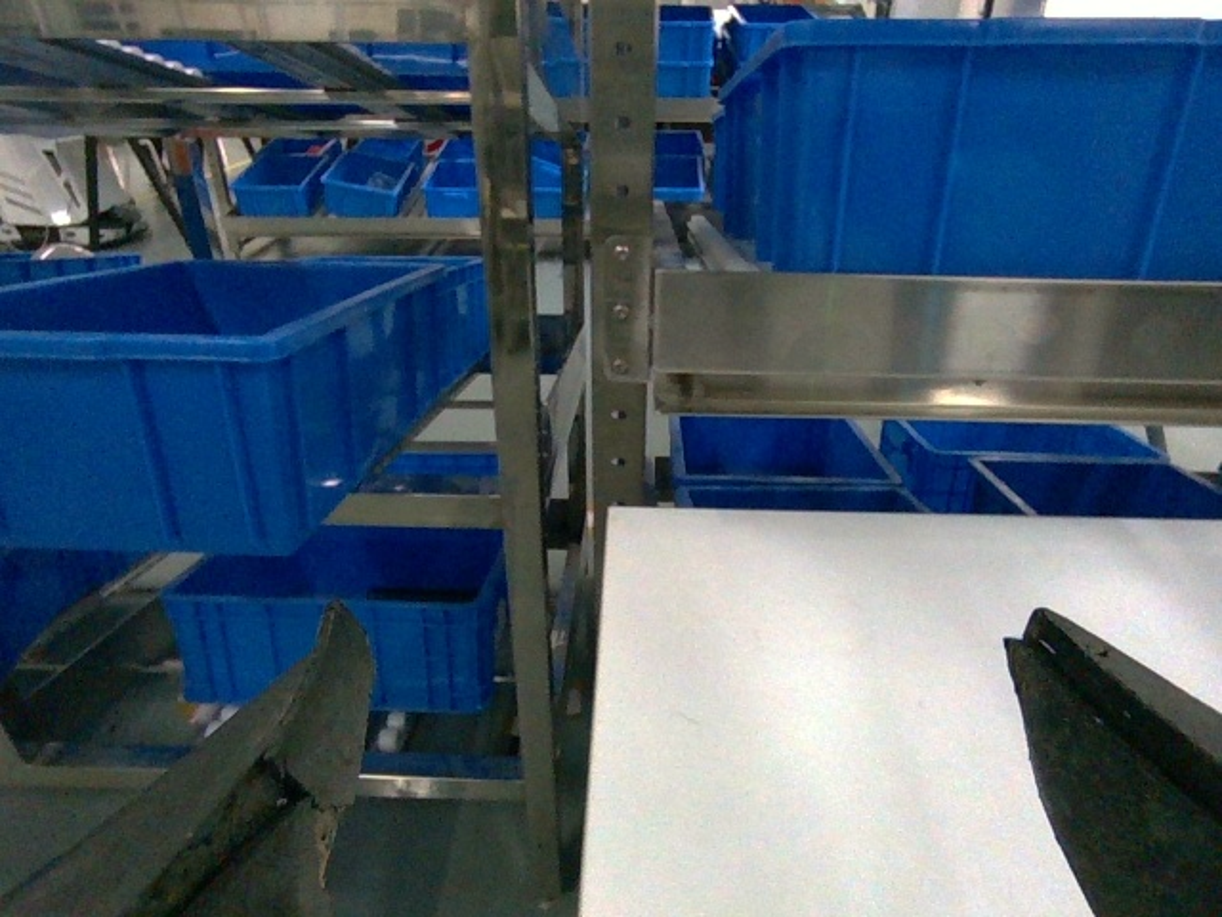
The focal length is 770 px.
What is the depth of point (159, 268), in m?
0.930
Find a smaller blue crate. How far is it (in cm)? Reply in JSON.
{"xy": [930, 453], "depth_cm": 131.9}
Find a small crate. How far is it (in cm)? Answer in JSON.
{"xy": [422, 660], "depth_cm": 99.7}
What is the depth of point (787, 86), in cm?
49.8
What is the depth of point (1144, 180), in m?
0.485
